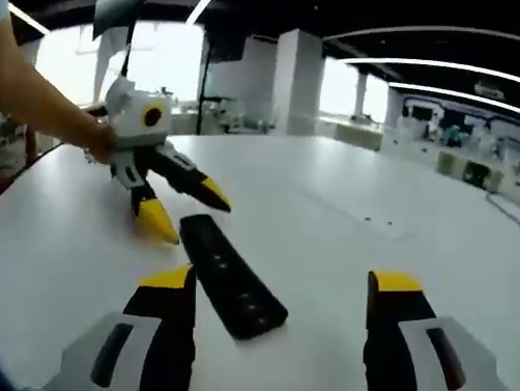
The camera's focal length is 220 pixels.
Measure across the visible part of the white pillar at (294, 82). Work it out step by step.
Actual size ≈ 86.9 cm
Edges: (274, 80), (320, 85)
Apparent size = sqrt((320 - 274)^2 + (85 - 80)^2) = 46 px
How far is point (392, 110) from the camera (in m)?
4.770
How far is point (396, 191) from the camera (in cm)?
43.5
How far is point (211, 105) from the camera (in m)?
2.235
